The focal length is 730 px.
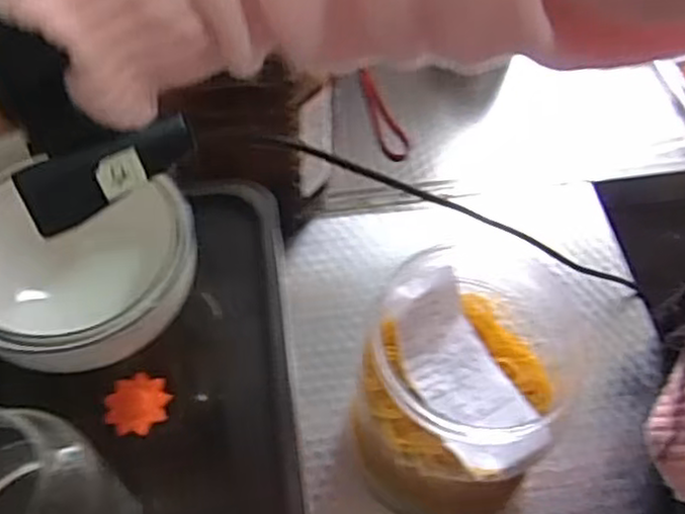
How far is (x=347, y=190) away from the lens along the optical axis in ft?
2.10

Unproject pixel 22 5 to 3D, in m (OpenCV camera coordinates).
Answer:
(-0.103, -0.081, 0.234)

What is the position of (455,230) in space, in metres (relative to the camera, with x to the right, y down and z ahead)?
(0.098, -0.023, 0.624)

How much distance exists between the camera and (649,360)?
561mm

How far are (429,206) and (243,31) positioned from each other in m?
0.39

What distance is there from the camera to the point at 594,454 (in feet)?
1.71

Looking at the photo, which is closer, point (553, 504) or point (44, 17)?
point (44, 17)

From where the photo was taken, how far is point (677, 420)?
0.45 meters

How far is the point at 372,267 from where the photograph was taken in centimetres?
60.3

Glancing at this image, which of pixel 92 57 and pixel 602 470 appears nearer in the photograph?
pixel 92 57

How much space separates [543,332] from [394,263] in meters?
0.13

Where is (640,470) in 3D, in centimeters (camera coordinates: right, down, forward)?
(21.1, 15.1, 51.2)

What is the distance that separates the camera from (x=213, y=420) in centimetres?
45.1

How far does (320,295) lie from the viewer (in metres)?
0.58

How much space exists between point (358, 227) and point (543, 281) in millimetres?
162

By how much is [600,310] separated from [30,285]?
16.74 inches

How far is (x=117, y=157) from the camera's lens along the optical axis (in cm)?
28.8

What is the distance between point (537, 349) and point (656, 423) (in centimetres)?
12.2

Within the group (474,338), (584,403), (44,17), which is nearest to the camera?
(44,17)

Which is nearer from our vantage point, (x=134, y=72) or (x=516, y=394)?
(x=134, y=72)

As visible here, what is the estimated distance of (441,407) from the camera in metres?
0.44

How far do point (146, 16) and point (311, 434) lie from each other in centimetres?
35.2

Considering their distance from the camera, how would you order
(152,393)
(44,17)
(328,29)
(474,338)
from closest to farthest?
1. (44,17)
2. (328,29)
3. (152,393)
4. (474,338)
